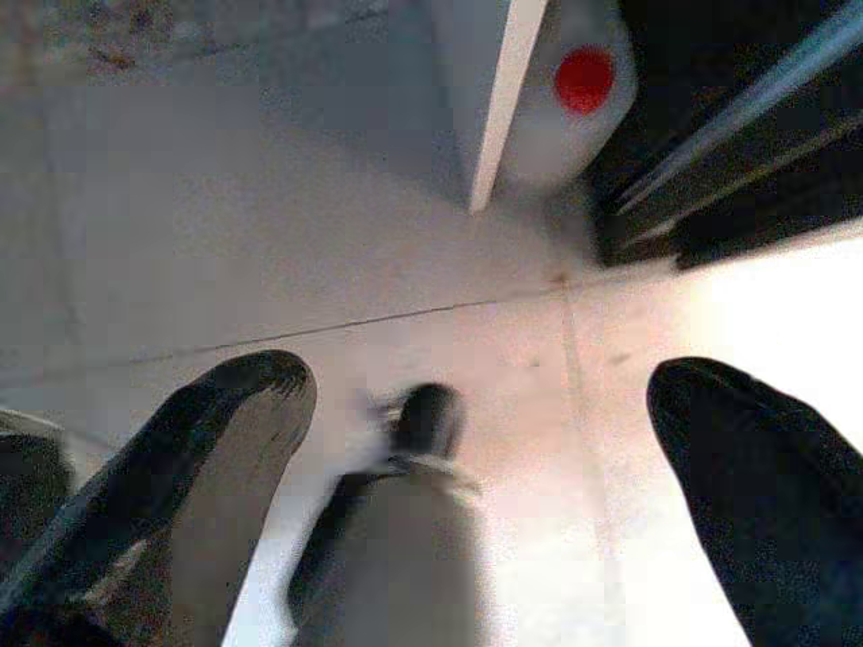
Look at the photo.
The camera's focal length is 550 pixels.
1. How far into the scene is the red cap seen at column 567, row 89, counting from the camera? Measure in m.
0.440 m from the camera.
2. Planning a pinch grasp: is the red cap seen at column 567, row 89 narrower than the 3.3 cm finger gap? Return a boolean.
False
